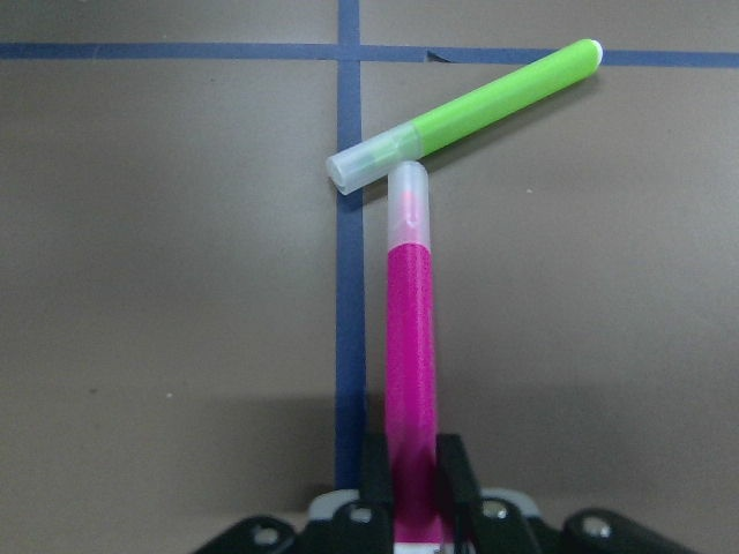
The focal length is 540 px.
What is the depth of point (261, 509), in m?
0.158
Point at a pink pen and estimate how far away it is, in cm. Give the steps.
Pixel: (411, 366)
Opposite edges: (387, 356), (434, 354)
Span in pixels = √((434 - 387)² + (356 - 354)²) = 47 px
Actual span ≈ 1.5 cm
Distance from the camera = focal length × actual span / span in pixels = 540 × 1.5 / 47 = 17.2 cm
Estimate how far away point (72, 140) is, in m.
0.220
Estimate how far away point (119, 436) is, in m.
0.167
